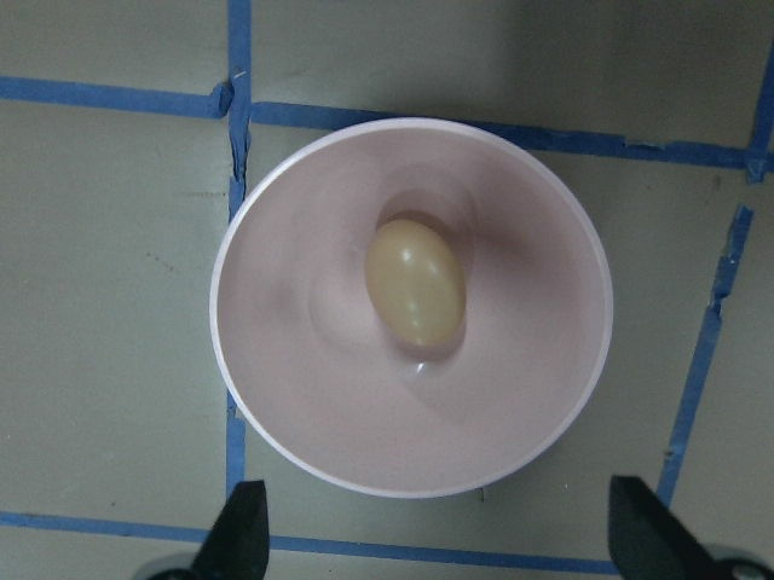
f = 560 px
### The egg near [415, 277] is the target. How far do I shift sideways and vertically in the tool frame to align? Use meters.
left: 0.002; up: 0.055

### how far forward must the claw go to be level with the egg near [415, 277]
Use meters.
0.086

